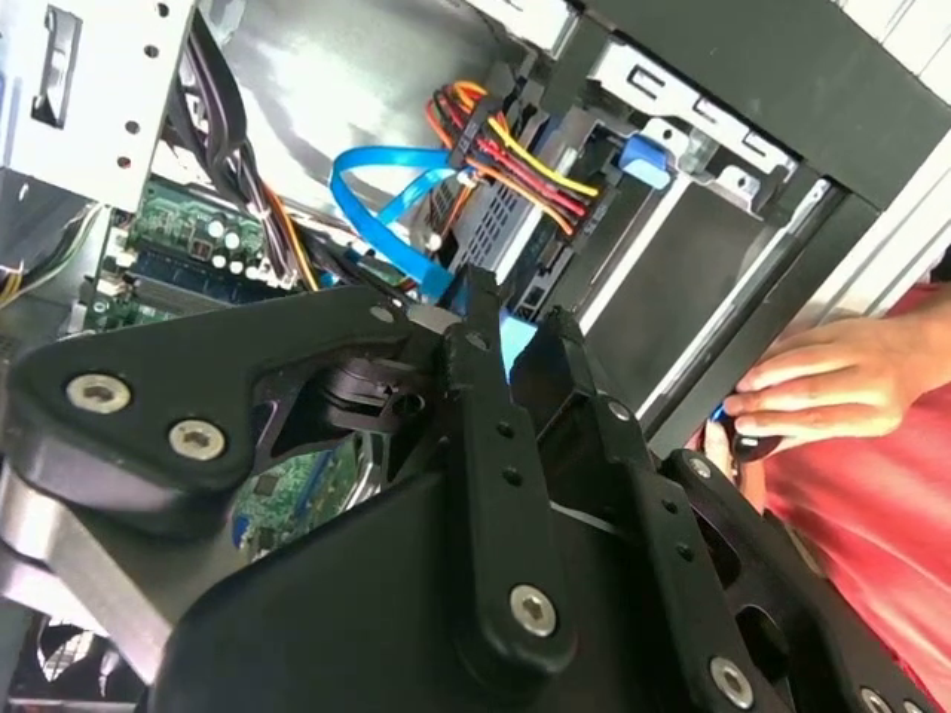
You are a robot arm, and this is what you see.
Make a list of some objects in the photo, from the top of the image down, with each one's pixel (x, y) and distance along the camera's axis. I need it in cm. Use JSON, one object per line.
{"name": "black cable bundle", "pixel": [225, 152], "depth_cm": 21.2}
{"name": "multicolored power cable", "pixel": [497, 155], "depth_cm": 18.8}
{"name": "green circuit board", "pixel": [156, 265], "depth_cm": 30.3}

